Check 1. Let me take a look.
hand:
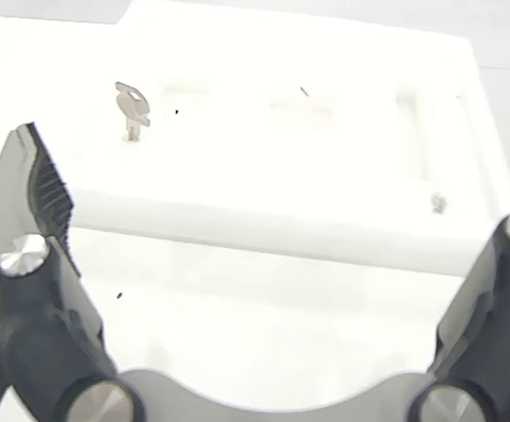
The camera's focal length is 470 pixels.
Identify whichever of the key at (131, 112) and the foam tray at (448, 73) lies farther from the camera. the foam tray
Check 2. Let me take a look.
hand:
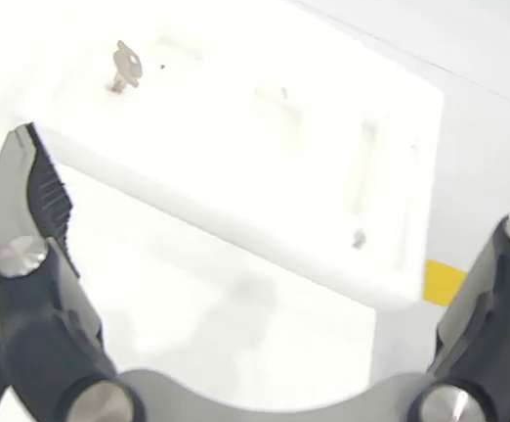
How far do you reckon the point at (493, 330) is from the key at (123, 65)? 291 mm
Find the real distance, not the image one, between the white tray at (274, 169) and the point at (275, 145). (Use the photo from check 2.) 20 mm
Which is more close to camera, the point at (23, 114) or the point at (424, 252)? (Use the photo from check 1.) the point at (424, 252)
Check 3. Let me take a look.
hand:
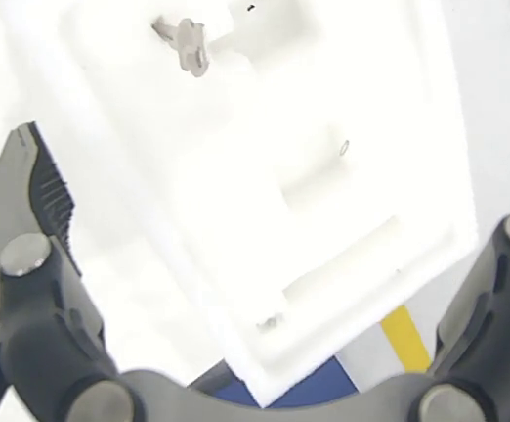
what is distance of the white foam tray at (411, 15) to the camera 233 mm
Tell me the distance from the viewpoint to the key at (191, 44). 190 mm
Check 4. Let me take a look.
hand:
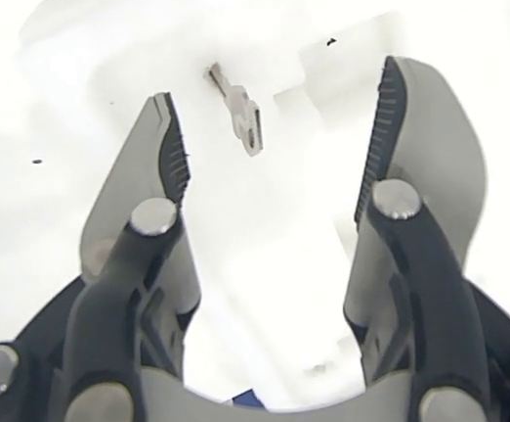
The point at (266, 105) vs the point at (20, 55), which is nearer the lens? the point at (20, 55)
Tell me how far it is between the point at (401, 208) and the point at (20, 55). 128 mm
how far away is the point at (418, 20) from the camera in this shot 163 mm
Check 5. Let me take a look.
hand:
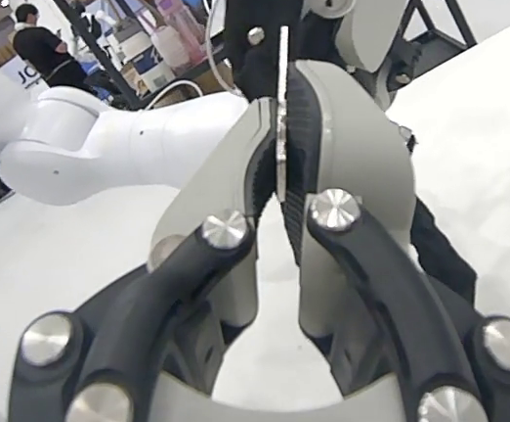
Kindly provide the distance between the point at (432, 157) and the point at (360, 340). 476 mm
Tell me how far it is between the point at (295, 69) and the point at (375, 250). 56 mm
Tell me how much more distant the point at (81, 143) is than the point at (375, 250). 417 mm
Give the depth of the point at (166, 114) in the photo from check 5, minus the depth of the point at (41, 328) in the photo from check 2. 382 mm
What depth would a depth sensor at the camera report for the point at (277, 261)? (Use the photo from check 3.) 300 mm
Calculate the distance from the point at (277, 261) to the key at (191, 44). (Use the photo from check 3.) 153 mm
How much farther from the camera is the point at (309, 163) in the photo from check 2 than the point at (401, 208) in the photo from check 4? 267 mm
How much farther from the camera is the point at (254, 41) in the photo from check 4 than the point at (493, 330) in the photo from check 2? 87 mm
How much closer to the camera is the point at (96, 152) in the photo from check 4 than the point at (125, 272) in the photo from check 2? 152 mm
